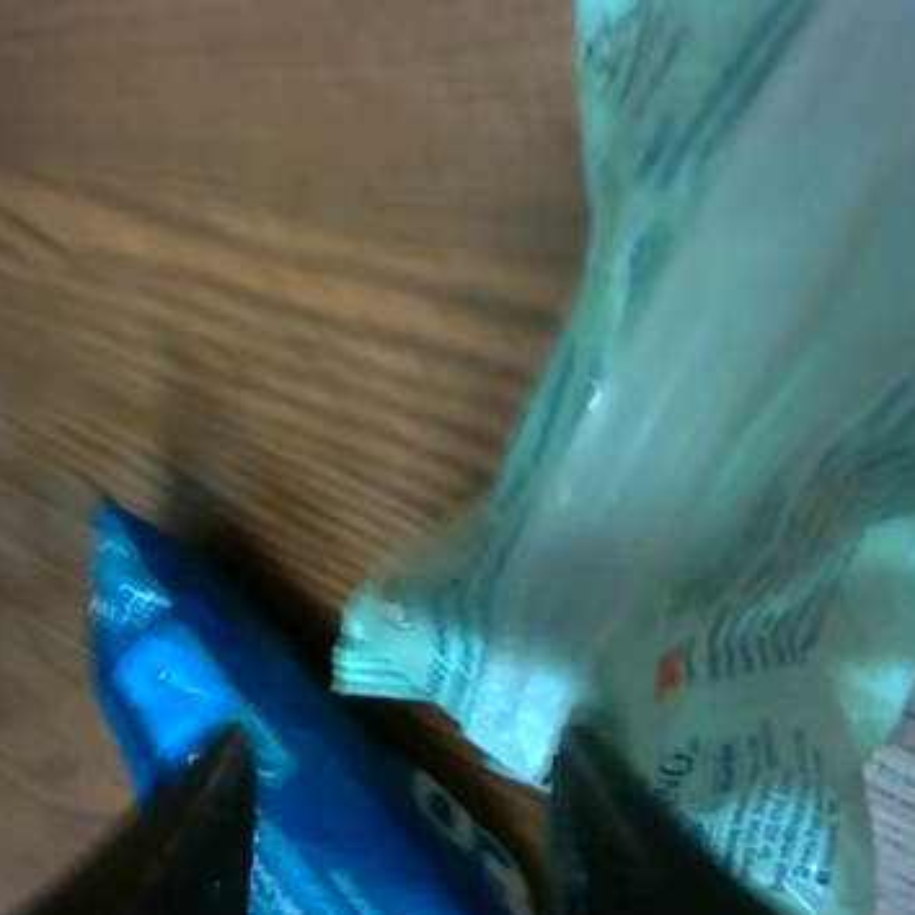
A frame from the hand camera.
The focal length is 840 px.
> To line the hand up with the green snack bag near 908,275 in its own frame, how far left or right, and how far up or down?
Go 2.2 inches to the right and 2.0 inches up.
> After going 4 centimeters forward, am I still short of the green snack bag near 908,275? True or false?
false
